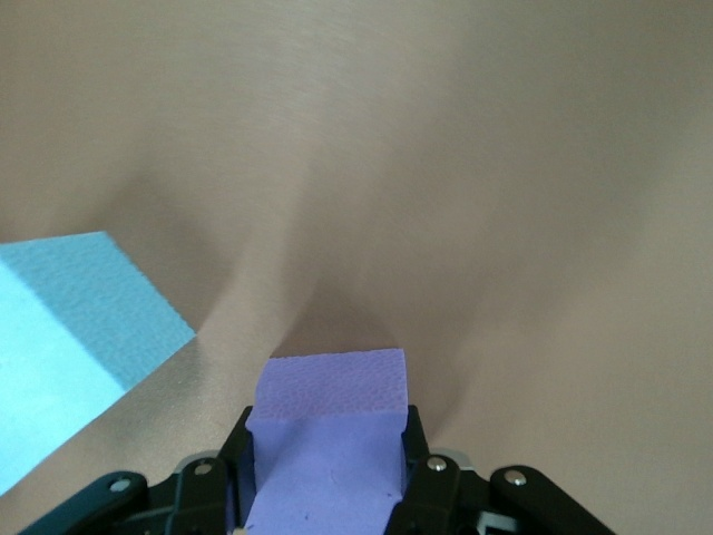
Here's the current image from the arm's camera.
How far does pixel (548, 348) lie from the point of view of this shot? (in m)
0.190 meters
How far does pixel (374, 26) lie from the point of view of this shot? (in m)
0.170 meters
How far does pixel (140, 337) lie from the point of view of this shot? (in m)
0.154 meters
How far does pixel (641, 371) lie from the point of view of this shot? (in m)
0.192 meters
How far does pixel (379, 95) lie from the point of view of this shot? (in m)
0.174 meters
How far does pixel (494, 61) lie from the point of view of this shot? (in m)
0.172 meters
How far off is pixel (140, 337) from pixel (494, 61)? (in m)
0.171 meters
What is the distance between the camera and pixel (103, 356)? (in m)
0.131 meters
